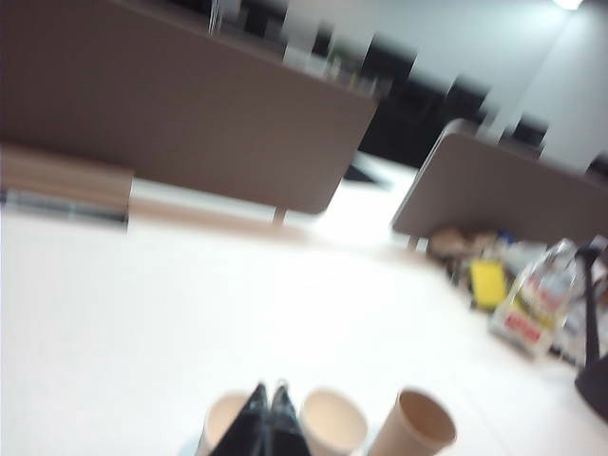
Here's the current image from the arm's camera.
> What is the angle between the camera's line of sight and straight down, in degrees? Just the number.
65
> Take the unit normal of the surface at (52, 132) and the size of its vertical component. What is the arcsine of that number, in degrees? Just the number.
4
